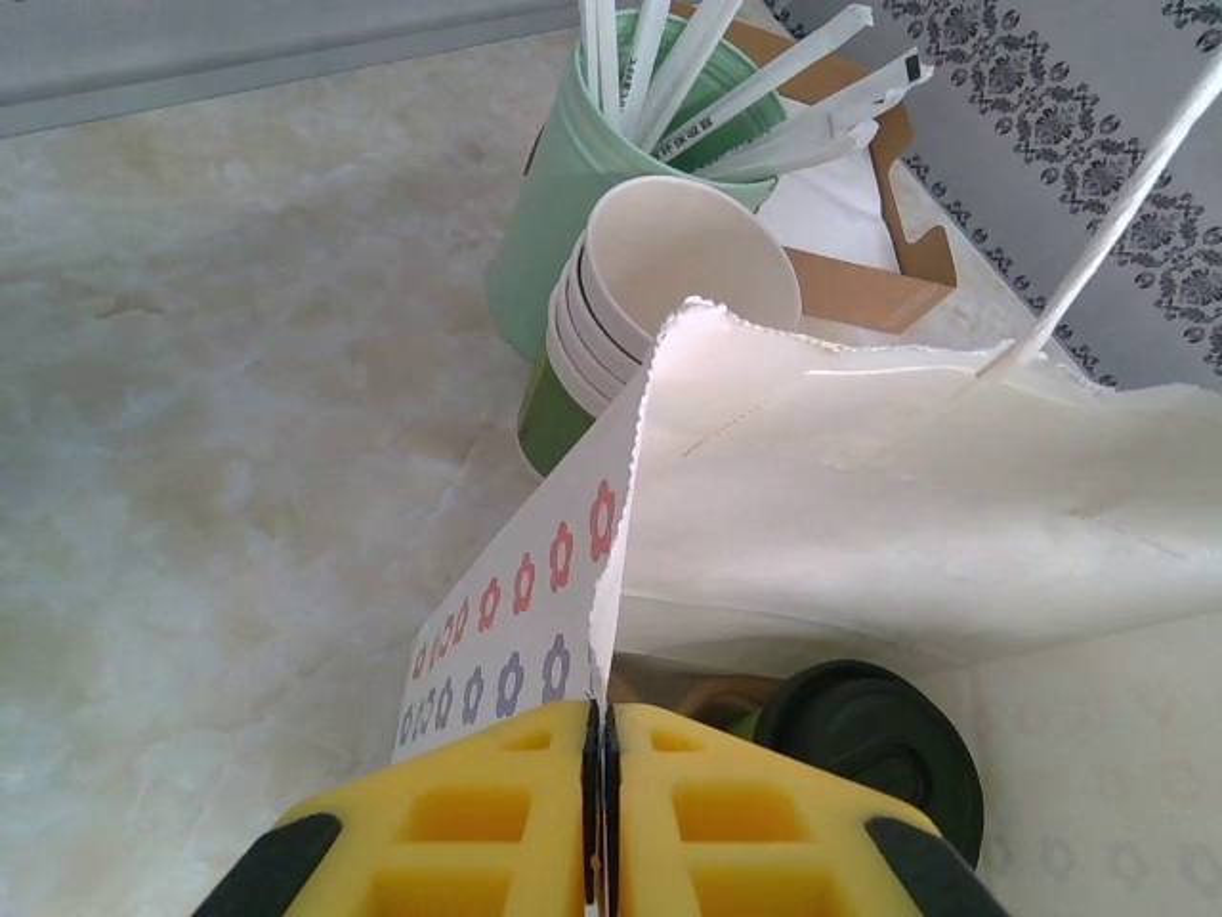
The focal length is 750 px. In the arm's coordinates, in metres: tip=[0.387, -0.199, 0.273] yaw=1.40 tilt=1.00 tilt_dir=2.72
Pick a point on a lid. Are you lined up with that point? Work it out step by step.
Lid: at (846, 717)
Where the gripper would land, going straight down: (374, 829)
Gap right in the picture ≈ 0.140 m
Gap up in the picture ≈ 0.033 m
Picture right, in the arm's axes = (cos(yaw), sin(yaw)) = (cos(1.40), sin(1.40)) = (0.170, 0.985)
Picture up, in the arm's axes = (-sin(yaw), cos(yaw)) = (-0.985, 0.170)
Move = gap right * picture right + gap up * picture up = 0.140 * (0.170, 0.985) + 0.033 * (-0.985, 0.170) = (-0.009, 0.144) m
Goal = tip + move = (0.387, -0.199) + (-0.009, 0.144) = (0.378, -0.055) m
Length of the move = sqrt((-0.009)^2 + 0.144^2) = 0.144 m
Lined up (within 0.02 m)? 0.144 >= 0.02, so no
